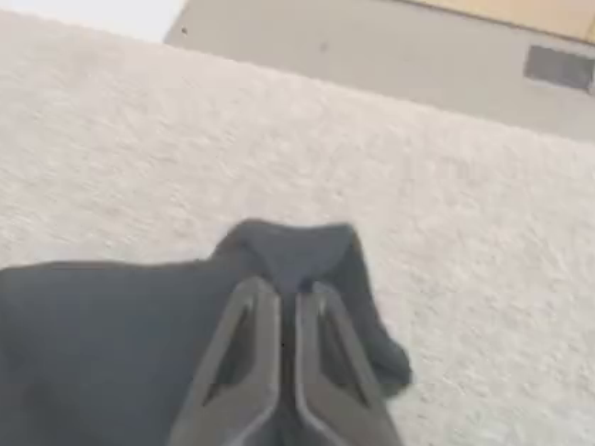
The spot at pixel (169, 84) to the spot at pixel (490, 49), how far, in metres? Digits only. 0.566
Let me check the distance from the spot at pixel (97, 102) to the spot at pixel (176, 87). I need it in metres. Digits only. 0.034
distance from camera to the spot at pixel (169, 84), in metres? Digits only. 0.298
How far is the spot at pixel (560, 262) from where the picture was taken, in metres? Digits only. 0.250
Depth estimate for the spot at pixel (516, 243), please. I need it in metres. Digits only. 0.255
